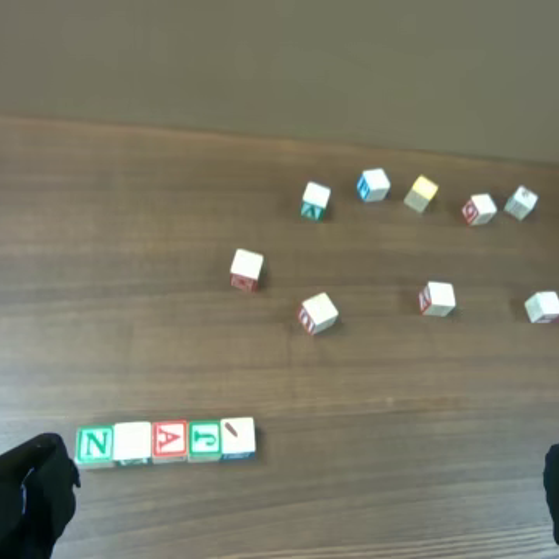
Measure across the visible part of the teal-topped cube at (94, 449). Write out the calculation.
Real size: about 3.4 cm
Edge pixels: (94, 426), (94, 468)
Size in the image = 468 - 426 = 42 px
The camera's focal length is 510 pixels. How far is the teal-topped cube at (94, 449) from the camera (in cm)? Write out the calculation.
Depth = focal length * real size / size in the image = 510 * 3.4 / 42 = 41.3 cm
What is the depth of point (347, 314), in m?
0.576
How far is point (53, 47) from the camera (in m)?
0.536
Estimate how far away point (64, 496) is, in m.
0.093
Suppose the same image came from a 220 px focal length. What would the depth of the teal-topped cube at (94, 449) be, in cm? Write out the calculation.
Depth = focal length * real size / size in the image = 220 * 3.4 / 42 = 17.8 cm
